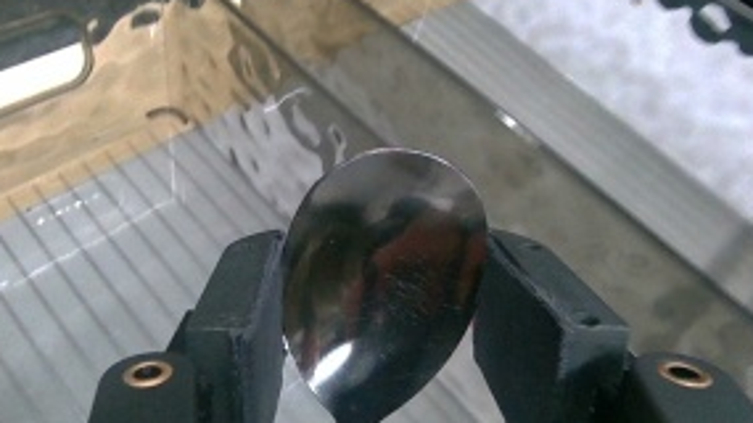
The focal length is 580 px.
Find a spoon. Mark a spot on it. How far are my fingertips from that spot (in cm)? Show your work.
Where the fingertips would meet: at (379, 278), depth ≈ 11.4 cm
Spoon: at (384, 270), depth ≈ 9.3 cm
Ahead = object depth − fingertip depth = 9.3 − 11.4 = -2.1 cm
Right of the fingertips ≈ -0.1 cm
Down from the fingertips ≈ -0.2 cm
Distance = √(ahead² + right² + down²) = √((-2.1)² + (-0.1)² + (-0.2)²) = 2.1 cm
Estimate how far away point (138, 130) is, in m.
0.244
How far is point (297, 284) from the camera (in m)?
0.095
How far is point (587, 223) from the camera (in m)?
0.167
